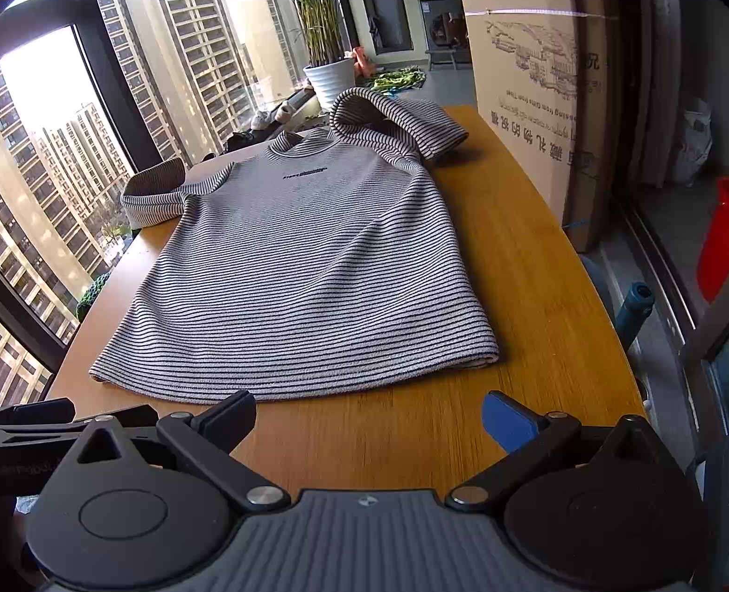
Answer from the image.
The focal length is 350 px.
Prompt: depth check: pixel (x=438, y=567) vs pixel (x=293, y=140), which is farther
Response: Pixel (x=293, y=140).

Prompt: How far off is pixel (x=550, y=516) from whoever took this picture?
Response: Approximately 4.4 cm.

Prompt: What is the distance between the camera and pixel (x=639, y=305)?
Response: Approximately 51.8 cm.

